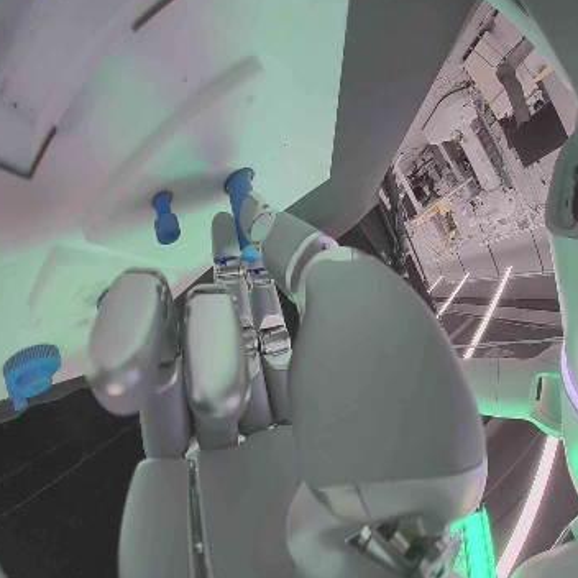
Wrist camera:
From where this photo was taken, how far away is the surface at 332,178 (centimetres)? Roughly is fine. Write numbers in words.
Twenty-five centimetres.
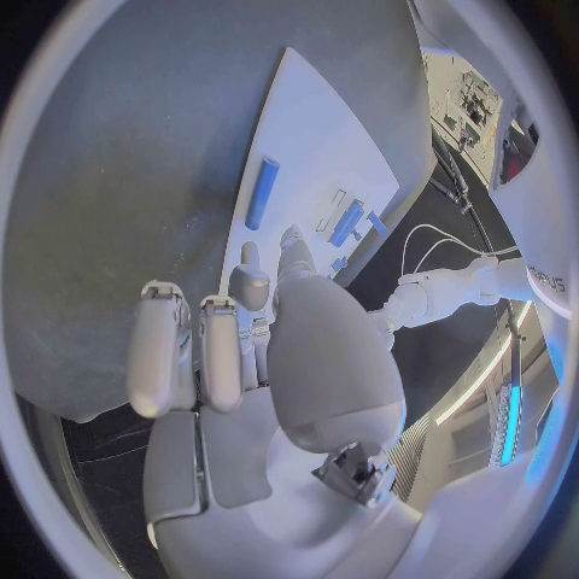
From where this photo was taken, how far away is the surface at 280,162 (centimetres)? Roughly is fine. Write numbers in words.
Twelve centimetres.
